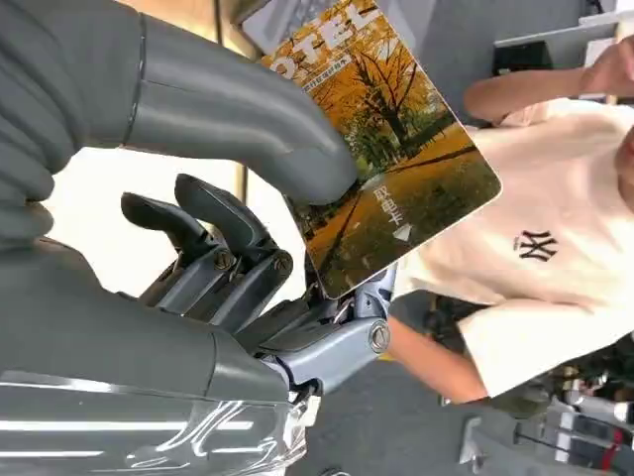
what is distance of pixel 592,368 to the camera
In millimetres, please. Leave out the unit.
1741
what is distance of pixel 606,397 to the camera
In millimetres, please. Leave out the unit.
1762
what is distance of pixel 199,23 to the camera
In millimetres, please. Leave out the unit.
331
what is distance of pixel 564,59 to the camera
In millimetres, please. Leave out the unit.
2776
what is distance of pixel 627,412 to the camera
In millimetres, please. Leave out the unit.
1557
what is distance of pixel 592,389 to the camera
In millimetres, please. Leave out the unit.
1765
